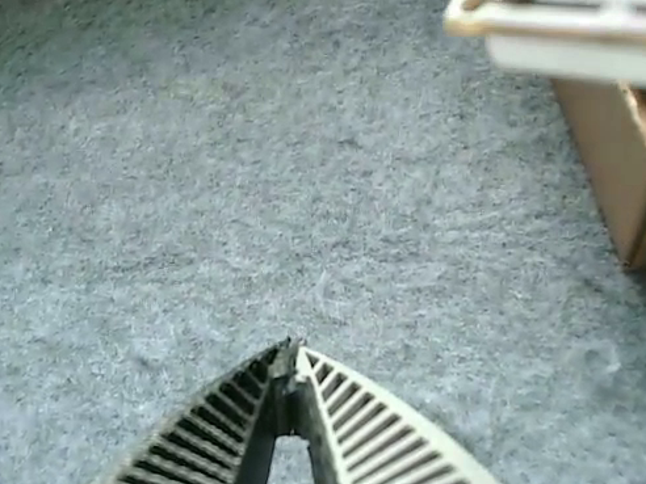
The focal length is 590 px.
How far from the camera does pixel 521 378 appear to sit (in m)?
0.161

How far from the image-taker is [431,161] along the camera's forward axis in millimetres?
207

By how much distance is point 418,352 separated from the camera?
17.4cm

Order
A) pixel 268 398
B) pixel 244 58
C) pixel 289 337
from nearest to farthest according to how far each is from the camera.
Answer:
pixel 268 398 → pixel 289 337 → pixel 244 58

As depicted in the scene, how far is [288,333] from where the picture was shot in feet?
0.621

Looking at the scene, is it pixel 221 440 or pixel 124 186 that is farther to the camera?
pixel 124 186

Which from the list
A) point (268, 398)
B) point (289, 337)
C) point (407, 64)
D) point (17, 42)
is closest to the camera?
point (268, 398)

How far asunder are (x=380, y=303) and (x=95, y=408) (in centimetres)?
10.1

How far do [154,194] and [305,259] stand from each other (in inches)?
2.99

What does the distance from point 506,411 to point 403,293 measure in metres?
0.047

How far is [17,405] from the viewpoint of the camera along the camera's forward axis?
20.6 centimetres

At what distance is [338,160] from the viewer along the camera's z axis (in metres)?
0.220

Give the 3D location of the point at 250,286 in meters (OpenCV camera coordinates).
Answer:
(-0.025, 0.015, 0.203)

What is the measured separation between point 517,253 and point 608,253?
25 mm

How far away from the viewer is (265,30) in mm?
270

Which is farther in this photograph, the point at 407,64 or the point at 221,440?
the point at 407,64

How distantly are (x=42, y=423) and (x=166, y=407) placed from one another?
4.7 centimetres

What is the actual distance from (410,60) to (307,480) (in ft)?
0.524

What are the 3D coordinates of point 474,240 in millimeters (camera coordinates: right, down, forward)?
(48, 0, 187)

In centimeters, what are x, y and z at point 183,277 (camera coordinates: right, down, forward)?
(-5.0, 1.3, 21.4)

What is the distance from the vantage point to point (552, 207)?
0.185 m

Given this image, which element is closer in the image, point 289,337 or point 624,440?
point 624,440

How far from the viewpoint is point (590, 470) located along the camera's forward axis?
14.5 cm
